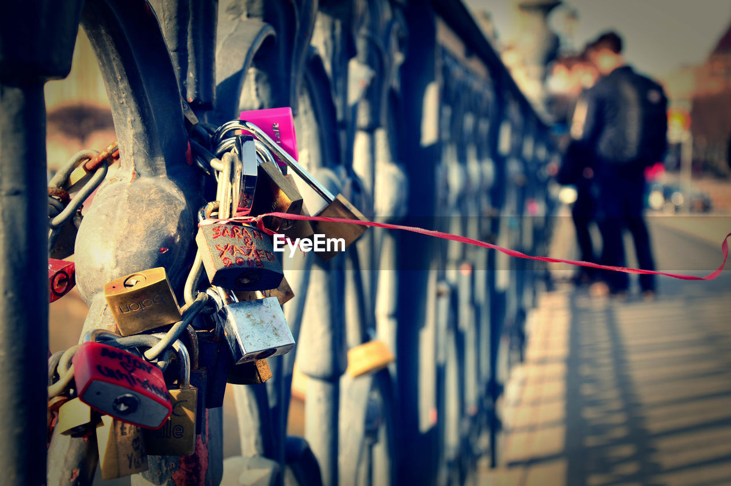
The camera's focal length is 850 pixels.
I'd like the distance from the camera to the red padlock @ (121, 385). Tell me briefly. -> That's 0.425 m.
Which object has the greater depth, the pink padlock @ (276, 128) or the silver padlock @ (253, 327)? Tell me briefly. -> The pink padlock is more distant.
Let me know the depth of the surface at (221, 264). Tell me briefly. -> 0.472 m.
What's the range from the camera to the padlock @ (332, 200)? Tell me briefly. -> The padlock @ (332, 200) sits about 0.555 m away.
Identify whichever of the surface at (14, 304) and the surface at (92, 164) lies farther from the camera. Tell me briefly. -> The surface at (92, 164) is further.
Give me the depth of the surface at (153, 342). Tell me briefly. -> Around 0.465 m.
Find the real distance, not the image one, between the silver padlock @ (253, 327) and the surface at (14, 304). Tell me briefly. -> My estimate is 0.134 m.
Checking: how far is the pink padlock @ (276, 128) from the padlock @ (332, 200)? Tell me briefly. -> The distance is about 0.073 m.
